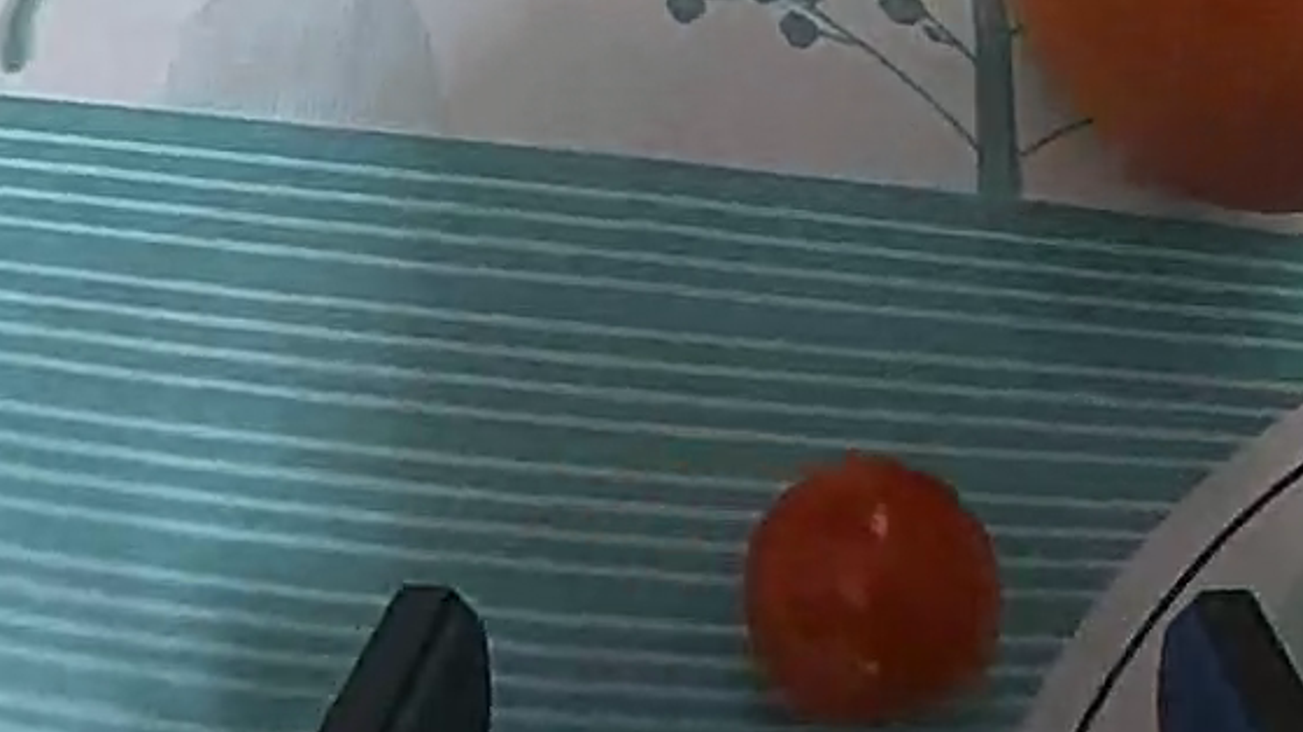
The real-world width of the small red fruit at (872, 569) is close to 1.0 inches.
